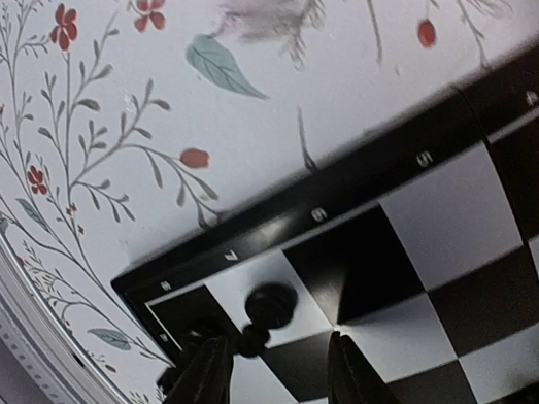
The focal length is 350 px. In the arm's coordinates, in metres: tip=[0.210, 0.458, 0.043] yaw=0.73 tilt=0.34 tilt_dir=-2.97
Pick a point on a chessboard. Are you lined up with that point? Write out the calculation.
Chessboard: at (443, 245)
Spot straight below the gripper: (288, 327)
Gap right in the picture: about 0.044 m
Gap up in the picture: about 0.032 m
Picture right, in the arm's axes = (cos(yaw), sin(yaw)) = (cos(0.73), sin(0.73)) = (0.745, 0.667)
Picture up, in the arm's axes = (-sin(yaw), cos(yaw)) = (-0.667, 0.745)
Move = gap right * picture right + gap up * picture up = 0.044 * (0.745, 0.667) + 0.032 * (-0.667, 0.745) = (0.011, 0.053) m
Target = tip + move = (0.210, 0.458) + (0.011, 0.053) = (0.221, 0.511) m
Distance to move = sqrt(0.011^2 + 0.053^2) = 0.054 m
Lined up (within 0.02 m)? 0.054 >= 0.02, so no
